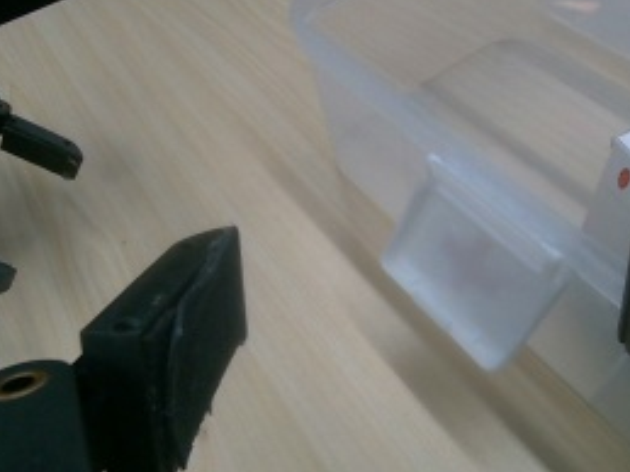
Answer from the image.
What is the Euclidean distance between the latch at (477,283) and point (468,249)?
13 millimeters
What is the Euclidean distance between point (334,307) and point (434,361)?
58 millimeters
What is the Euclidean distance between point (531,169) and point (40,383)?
289 millimeters
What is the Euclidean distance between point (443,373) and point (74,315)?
200 millimeters
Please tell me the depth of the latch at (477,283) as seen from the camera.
189 millimeters
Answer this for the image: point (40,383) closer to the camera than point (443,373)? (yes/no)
yes
